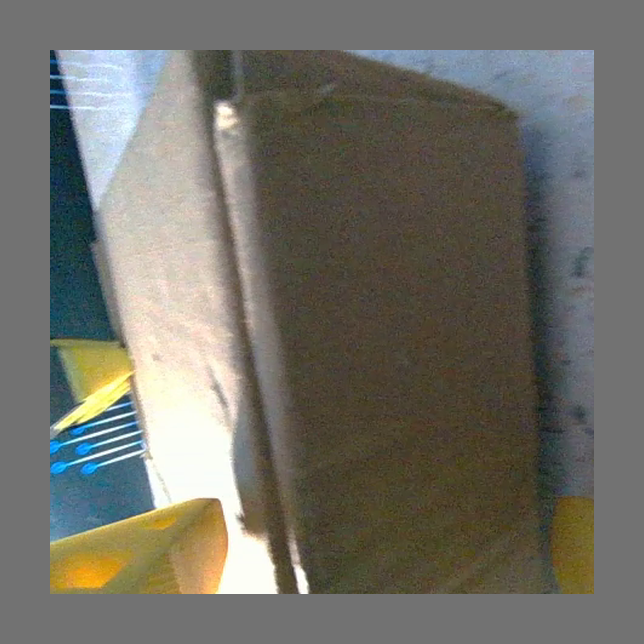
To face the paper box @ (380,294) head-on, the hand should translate 1 mm to the left and 47 mm up.
